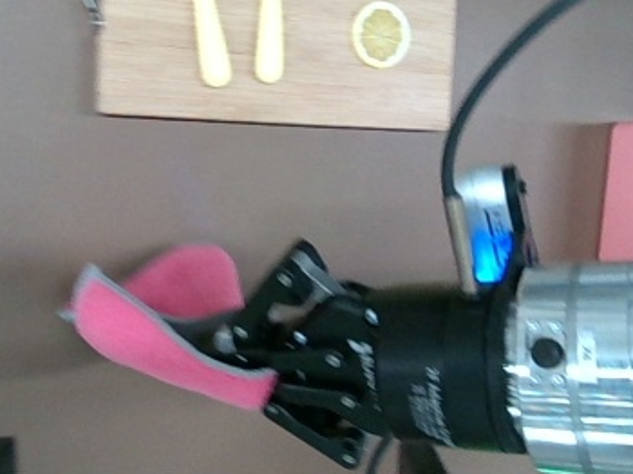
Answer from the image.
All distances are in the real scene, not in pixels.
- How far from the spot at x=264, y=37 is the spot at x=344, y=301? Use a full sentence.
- The spot at x=264, y=37 lies at a distance from the spot at x=344, y=301 of about 30.9 cm.
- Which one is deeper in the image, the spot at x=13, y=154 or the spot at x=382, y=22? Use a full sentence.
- Depth comparison of the spot at x=382, y=22 and the spot at x=13, y=154: the farther is the spot at x=382, y=22.
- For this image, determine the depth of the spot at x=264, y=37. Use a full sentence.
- The spot at x=264, y=37 is at a depth of 58.9 cm.
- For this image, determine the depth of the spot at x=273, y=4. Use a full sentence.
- The spot at x=273, y=4 is at a depth of 58.9 cm.
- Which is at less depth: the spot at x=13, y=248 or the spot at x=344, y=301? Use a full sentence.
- Of the two, the spot at x=13, y=248 and the spot at x=344, y=301, the one nearest the camera is the spot at x=344, y=301.
